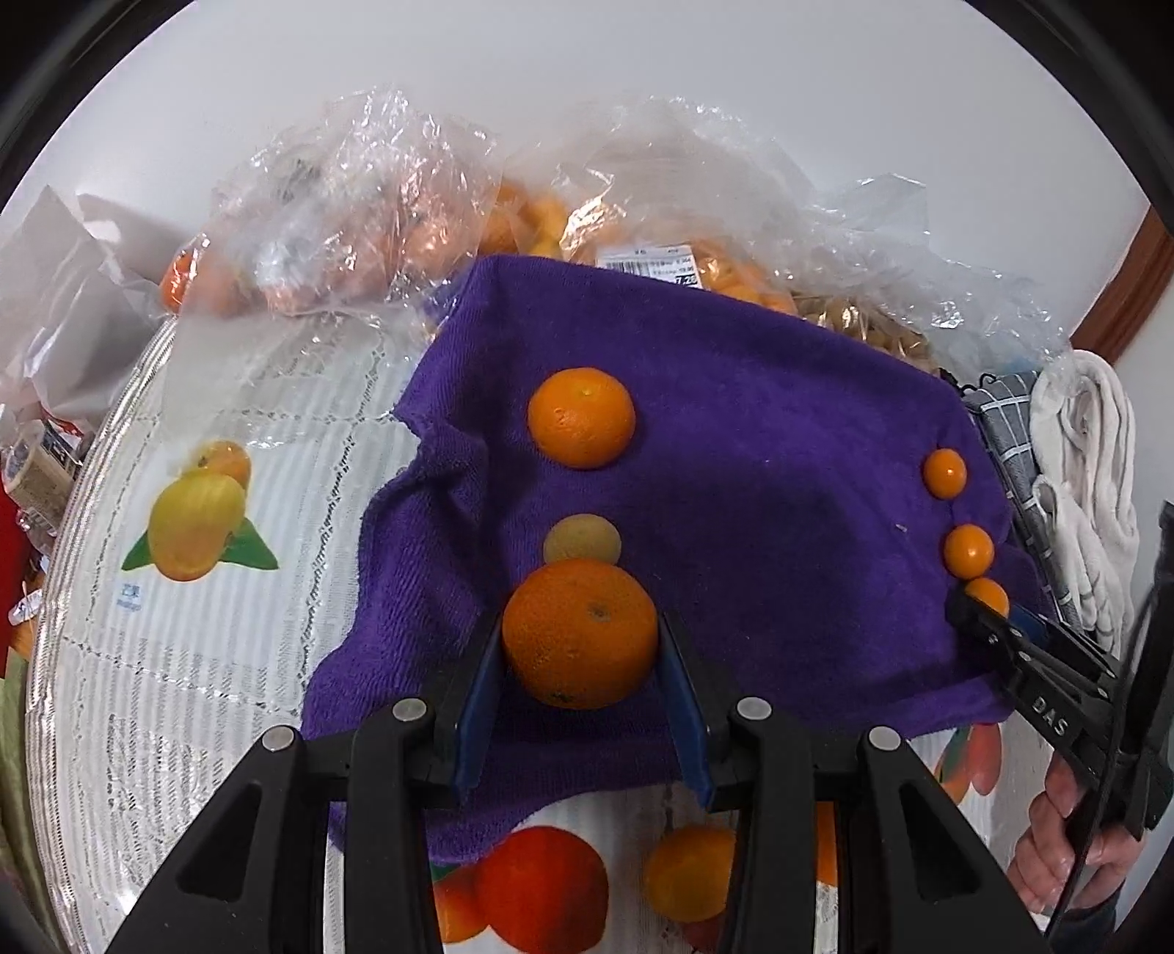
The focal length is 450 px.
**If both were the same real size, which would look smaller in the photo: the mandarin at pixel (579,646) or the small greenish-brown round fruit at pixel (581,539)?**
The small greenish-brown round fruit

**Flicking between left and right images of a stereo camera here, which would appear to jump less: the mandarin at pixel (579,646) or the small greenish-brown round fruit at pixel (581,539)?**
The small greenish-brown round fruit

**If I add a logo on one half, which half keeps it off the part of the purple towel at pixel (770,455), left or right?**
Left

